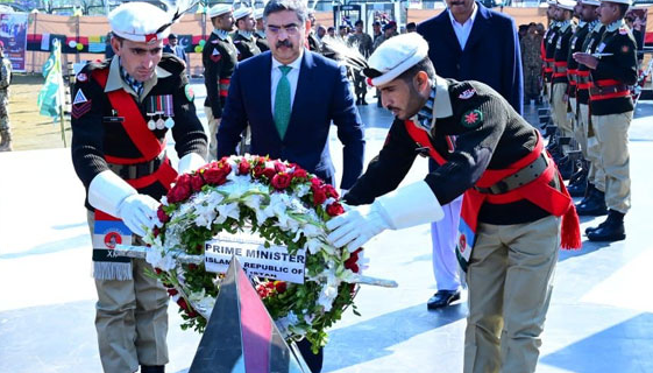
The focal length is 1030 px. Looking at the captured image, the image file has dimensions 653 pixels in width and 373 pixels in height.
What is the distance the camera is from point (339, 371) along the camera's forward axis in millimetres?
5501

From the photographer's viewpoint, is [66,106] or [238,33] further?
[66,106]

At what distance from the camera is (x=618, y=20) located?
893cm

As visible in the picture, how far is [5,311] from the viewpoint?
674 cm

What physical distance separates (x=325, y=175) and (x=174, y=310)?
6.65 ft

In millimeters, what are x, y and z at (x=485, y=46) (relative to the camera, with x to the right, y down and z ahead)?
(985, -867, 6365)

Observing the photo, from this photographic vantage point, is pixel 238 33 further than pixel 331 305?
Yes

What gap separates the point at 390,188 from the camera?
14.7ft

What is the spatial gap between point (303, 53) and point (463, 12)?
1.64 meters

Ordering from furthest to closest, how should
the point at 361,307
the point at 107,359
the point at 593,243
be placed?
the point at 593,243 → the point at 361,307 → the point at 107,359

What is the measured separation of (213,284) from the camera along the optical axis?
3948mm

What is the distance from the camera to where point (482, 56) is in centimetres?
637

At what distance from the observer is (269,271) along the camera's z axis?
372 centimetres

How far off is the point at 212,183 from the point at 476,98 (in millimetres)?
1115

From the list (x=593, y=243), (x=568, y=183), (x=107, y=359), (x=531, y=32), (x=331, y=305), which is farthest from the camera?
(x=531, y=32)

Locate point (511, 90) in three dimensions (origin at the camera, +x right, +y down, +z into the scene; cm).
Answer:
(116, -60, 647)

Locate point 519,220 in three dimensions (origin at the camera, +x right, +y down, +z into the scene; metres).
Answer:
(0.82, 0.15, 4.40)

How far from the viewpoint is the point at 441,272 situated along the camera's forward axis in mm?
6677

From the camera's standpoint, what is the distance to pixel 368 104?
23342 mm

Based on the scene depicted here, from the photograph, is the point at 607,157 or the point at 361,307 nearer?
the point at 361,307

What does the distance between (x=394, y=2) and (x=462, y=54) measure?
28.7 metres

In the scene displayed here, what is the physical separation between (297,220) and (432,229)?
10.2 ft

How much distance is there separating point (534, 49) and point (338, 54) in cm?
1744
